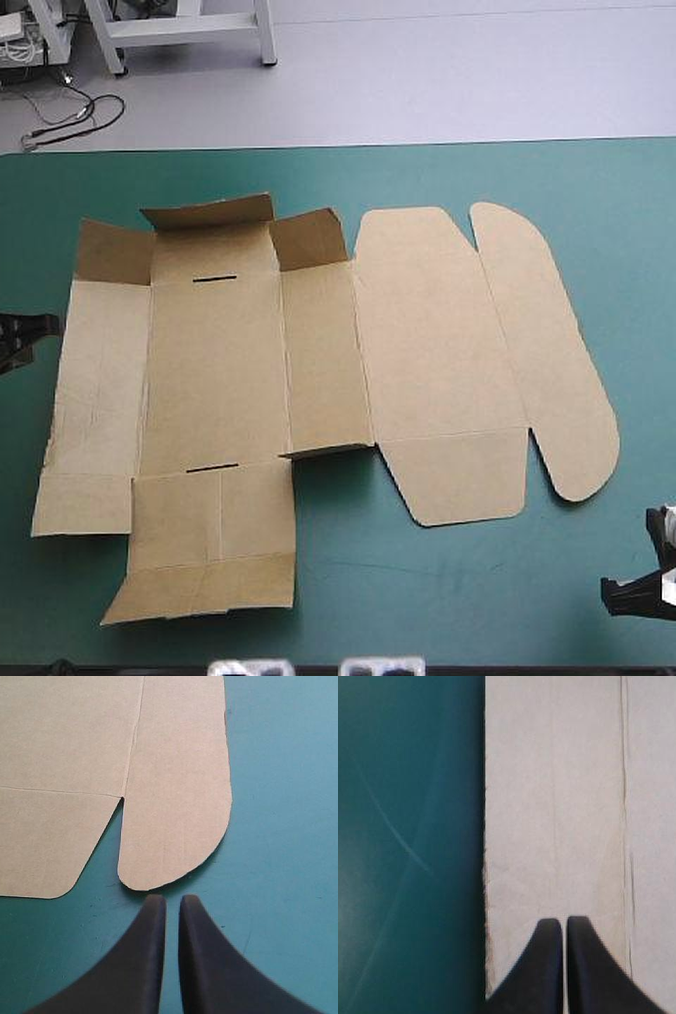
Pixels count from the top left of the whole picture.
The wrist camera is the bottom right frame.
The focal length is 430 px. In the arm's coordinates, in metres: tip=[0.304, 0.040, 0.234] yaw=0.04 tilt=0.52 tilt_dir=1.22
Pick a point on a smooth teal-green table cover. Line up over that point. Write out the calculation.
Smooth teal-green table cover: pixel (373, 866)
Spot straight below the gripper: (511, 915)
Error right in the picture ≈ -0.083 m
Error up in the picture ≈ 0.032 m
Picture right, in the arm's axes = (cos(yaw), sin(yaw)) = (cos(0.04), sin(0.04)) = (0.999, 0.040)
Picture up, in the arm's axes = (-sin(yaw), cos(yaw)) = (-0.040, 0.999)
Move = error right · picture right + error up · picture up = -0.083 · (0.999, 0.040) + 0.032 · (-0.040, 0.999) = (-0.084, 0.029) m
New position = tip + move = (0.304, 0.040) + (-0.084, 0.029) = (0.220, 0.069) m
Distance to move = √((-0.084)² + 0.029²) = 0.089 m
Lined up already (within 0.02 m)? 0.089 ≥ 0.02, so no
